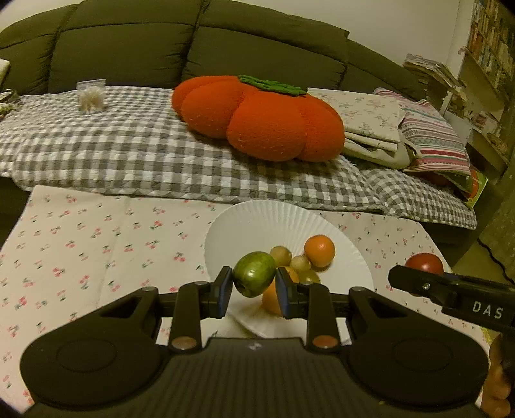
> A bar sliding in from the left side of the image would reach which one last, the dark green fruit @ [254, 270] or the red fruit @ [424, 261]?
the red fruit
> Which edge of the image, left or right, should be trimmed inward to remove the red fruit @ [424, 261] while keeping the dark green fruit @ [254, 270]?
right
